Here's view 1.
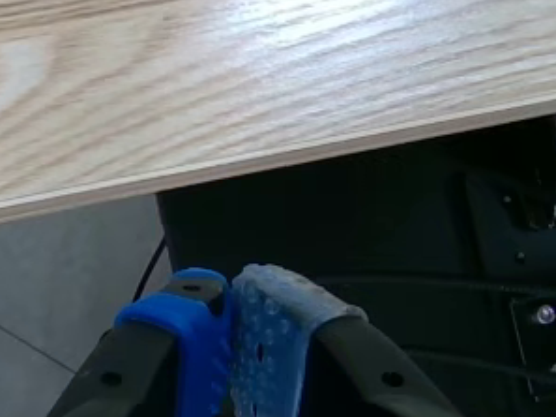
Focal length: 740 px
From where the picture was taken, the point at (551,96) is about 17 cm away.
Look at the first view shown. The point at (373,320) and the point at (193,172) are 26 cm apart.
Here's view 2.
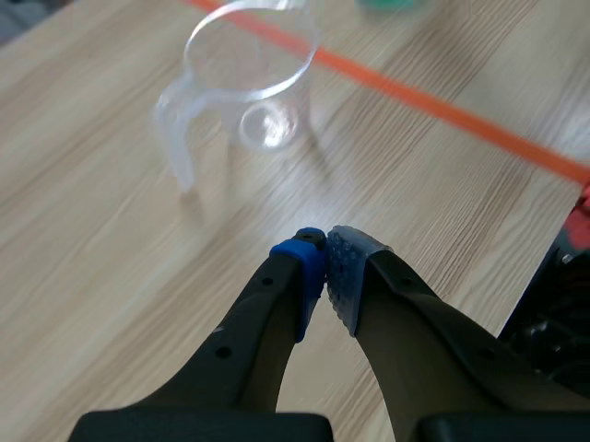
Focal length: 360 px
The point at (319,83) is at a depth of 35 cm.
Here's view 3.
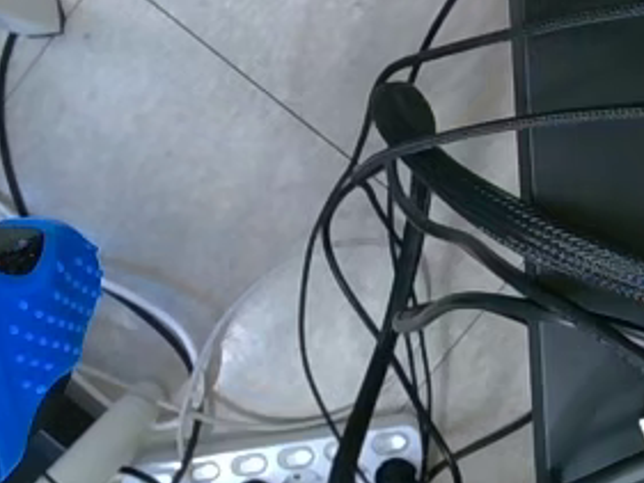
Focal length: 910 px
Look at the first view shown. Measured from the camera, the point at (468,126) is 17 cm away.
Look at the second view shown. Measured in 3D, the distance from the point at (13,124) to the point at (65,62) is 9 cm.
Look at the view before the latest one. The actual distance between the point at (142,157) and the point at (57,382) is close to 19 cm.
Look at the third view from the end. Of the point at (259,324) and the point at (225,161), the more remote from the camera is the point at (225,161).
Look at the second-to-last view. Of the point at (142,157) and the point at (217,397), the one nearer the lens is the point at (217,397).
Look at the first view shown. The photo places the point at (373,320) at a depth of 40 cm.
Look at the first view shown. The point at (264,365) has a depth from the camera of 11 cm.
